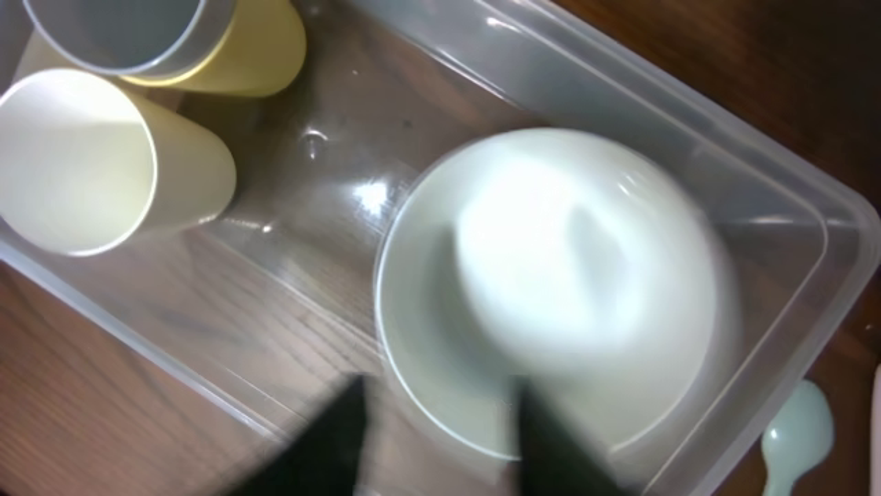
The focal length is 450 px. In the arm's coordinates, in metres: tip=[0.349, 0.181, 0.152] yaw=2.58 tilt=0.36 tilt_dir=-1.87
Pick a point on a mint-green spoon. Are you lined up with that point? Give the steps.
Mint-green spoon: at (800, 433)
Spot straight below the gripper: (459, 309)
Offset right in the image ≈ 0.185 m
Offset up in the image ≈ -0.078 m
Image right, in the arm's axes = (cos(yaw), sin(yaw)) = (cos(2.58), sin(2.58)) = (-0.846, 0.533)
Image up, in the arm's axes = (-sin(yaw), cos(yaw)) = (-0.533, -0.846)
Move = offset right × image right + offset up × image up = 0.185 × (-0.846, 0.533) + (-0.078) × (-0.533, -0.846) = (-0.115, 0.165) m
Target = tip + move = (0.349, 0.181) + (-0.115, 0.165) = (0.234, 0.346) m
Length of the move = √((-0.115)² + 0.165²) = 0.201 m
Lined up (within 0.02 m)? 0.201 ≥ 0.02, so no
